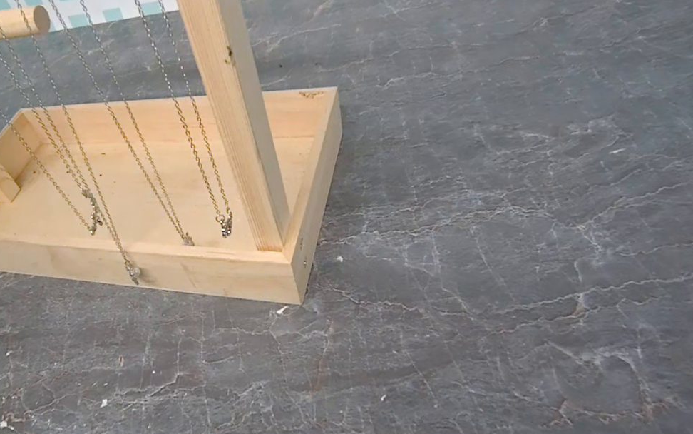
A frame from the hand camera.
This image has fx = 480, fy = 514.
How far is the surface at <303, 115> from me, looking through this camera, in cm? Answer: About 37.0 centimeters.
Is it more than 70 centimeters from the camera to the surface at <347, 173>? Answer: no
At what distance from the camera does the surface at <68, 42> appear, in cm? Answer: Somewhere near 58.3 centimeters.
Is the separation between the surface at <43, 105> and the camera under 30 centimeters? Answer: no
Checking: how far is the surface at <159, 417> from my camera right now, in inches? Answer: Close to 9.4 inches.
